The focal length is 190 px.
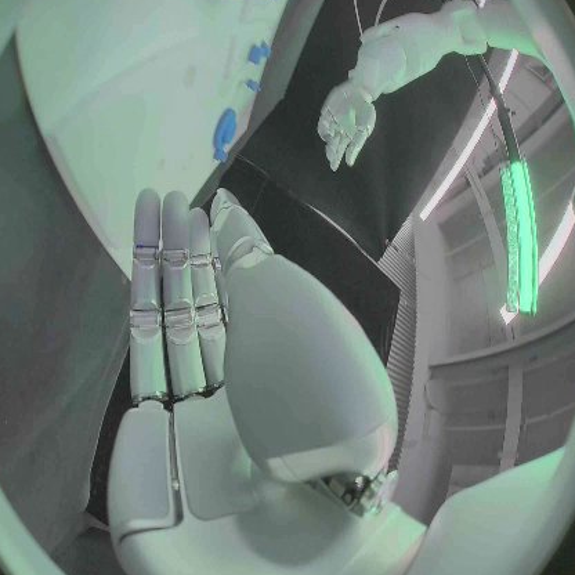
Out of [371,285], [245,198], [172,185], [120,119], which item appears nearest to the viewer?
[120,119]

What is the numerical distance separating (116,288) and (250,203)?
0.799 meters

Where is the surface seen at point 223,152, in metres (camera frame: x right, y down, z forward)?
(-0.114, -0.195, 0.287)

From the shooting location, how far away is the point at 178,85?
115 millimetres

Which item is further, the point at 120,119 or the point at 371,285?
the point at 371,285

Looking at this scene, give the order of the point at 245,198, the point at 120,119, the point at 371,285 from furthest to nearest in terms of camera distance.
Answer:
the point at 371,285 > the point at 245,198 > the point at 120,119

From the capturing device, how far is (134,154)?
0.113 metres

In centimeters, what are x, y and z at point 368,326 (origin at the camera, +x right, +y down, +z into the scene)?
(48.2, 19.2, 105.8)

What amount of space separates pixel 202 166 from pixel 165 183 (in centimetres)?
10.4

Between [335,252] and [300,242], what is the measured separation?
21.9cm

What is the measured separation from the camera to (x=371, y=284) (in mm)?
1114

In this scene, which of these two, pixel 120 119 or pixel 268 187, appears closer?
pixel 120 119

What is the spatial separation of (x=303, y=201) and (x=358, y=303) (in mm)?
575

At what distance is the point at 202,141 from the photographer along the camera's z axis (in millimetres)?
225

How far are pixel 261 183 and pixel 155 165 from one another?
865 millimetres

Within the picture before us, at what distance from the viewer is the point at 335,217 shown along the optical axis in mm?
1062

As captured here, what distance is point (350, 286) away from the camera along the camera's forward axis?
1042mm

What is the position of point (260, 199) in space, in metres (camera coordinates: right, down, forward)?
(-0.138, -0.366, 0.920)

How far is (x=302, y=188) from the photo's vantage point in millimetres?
981

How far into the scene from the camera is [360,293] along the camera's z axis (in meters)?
1.065

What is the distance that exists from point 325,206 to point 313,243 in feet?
0.675

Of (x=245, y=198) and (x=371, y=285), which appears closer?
(x=245, y=198)

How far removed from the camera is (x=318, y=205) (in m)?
1.036
